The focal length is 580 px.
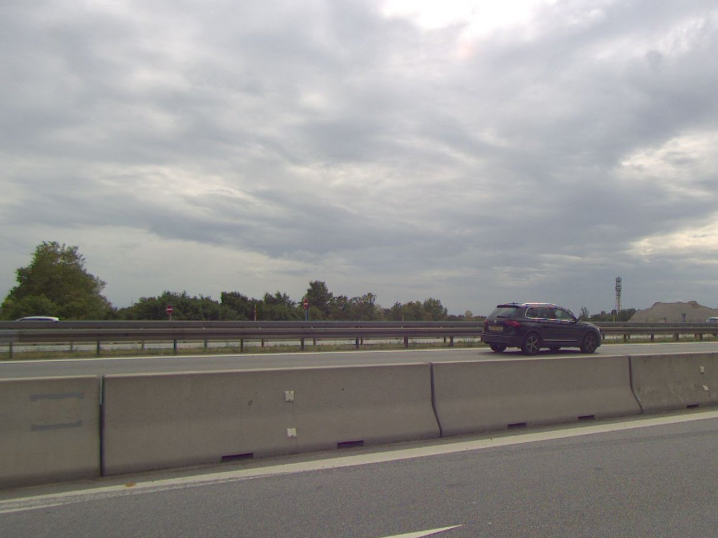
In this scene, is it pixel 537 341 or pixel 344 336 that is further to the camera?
pixel 344 336

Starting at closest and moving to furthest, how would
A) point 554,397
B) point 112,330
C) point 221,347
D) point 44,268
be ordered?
point 554,397, point 112,330, point 221,347, point 44,268

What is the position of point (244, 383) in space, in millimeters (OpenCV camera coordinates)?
(-1130, 1113, 5870)

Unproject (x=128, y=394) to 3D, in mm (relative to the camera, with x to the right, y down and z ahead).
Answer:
(-2089, 1099, 5417)

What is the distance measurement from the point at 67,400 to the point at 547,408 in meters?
5.53

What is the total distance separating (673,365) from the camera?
8856 millimetres

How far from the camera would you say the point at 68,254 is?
2587 inches

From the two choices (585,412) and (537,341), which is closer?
(585,412)

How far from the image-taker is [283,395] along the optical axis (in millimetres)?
5992

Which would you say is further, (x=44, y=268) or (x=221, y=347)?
(x=44, y=268)

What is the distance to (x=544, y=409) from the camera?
740cm

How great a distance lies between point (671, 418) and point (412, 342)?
45.0 feet

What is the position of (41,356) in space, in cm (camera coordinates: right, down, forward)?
(-776, 208, 1481)

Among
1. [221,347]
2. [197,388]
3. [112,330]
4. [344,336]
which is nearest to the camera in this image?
[197,388]

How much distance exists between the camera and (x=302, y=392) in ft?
20.0

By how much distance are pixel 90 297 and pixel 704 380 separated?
66428 millimetres

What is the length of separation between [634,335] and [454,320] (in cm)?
1438

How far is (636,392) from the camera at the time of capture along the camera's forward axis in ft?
27.2

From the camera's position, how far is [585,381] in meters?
7.93

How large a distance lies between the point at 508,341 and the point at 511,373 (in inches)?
435

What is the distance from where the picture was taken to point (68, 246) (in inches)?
2623

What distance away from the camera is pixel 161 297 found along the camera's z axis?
5362cm

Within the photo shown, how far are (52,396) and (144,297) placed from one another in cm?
5151
